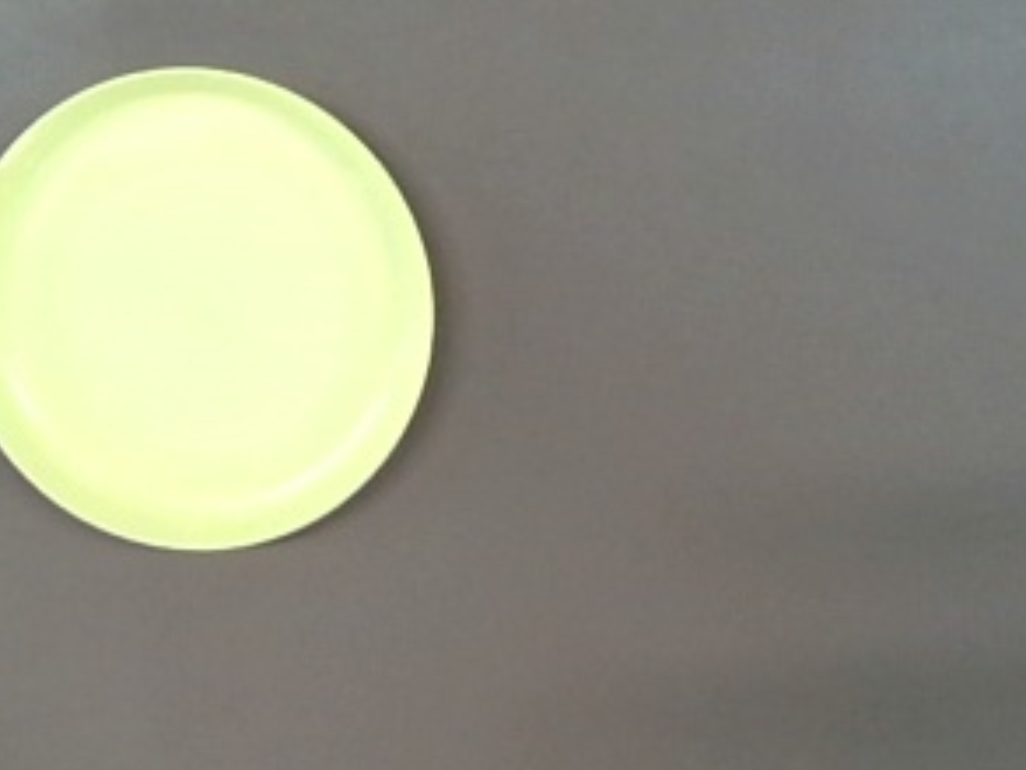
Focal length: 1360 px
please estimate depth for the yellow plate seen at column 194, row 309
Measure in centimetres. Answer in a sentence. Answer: The camera sees the yellow plate seen at column 194, row 309 at a depth of 53.4 centimeters.
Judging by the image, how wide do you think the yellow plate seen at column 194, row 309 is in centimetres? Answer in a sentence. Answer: Edge to edge, the yellow plate seen at column 194, row 309 spans 18.7 centimeters.
